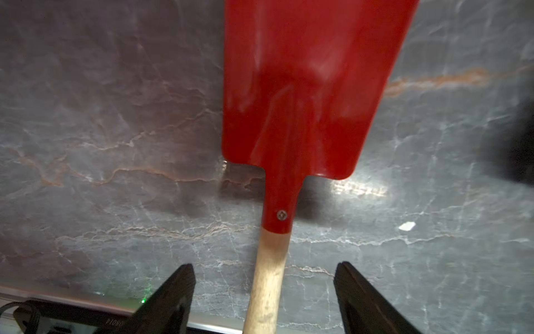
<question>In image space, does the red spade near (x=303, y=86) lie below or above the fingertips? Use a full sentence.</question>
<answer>In the picture, the red spade near (x=303, y=86) is above the fingertips.</answer>
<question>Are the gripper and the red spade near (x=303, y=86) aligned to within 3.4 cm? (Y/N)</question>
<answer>N.</answer>
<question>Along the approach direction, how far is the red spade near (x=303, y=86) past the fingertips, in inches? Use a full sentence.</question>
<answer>Counting only the direction the gripper points, the red spade near (x=303, y=86) is ahead of the jaw tips by 1.0 in.</answer>
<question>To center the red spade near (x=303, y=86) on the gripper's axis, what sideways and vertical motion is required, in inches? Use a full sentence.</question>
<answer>In the gripper's frame, pointing the fingers straight at the red spade near (x=303, y=86) calls for a shift of 0.7 in right and 3.1 in up.</answer>
